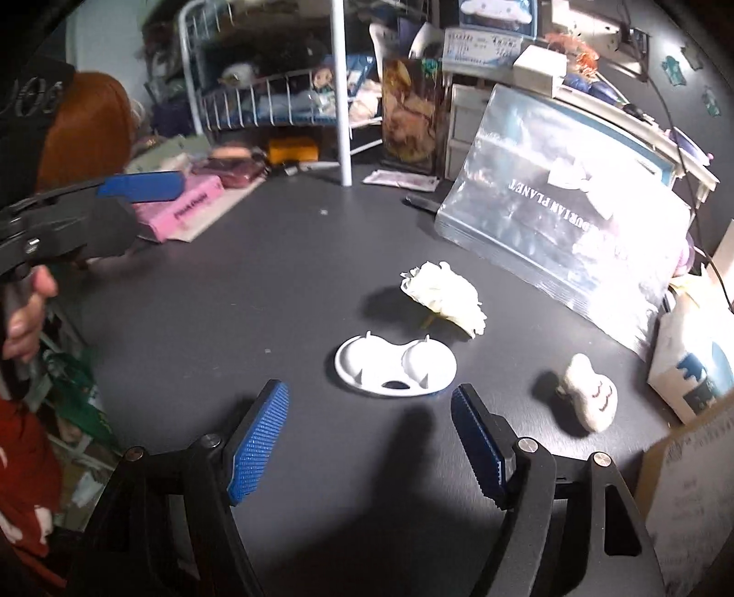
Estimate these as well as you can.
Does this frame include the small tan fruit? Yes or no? no
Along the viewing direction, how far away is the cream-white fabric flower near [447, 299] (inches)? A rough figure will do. roughly 6 in
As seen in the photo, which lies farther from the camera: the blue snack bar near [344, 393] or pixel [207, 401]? not in this picture
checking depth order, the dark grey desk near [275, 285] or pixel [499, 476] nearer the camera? pixel [499, 476]
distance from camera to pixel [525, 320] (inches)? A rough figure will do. roughly 7 in
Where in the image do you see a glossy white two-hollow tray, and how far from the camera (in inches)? [394, 364], 6 in
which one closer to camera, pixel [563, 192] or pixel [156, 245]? pixel [563, 192]
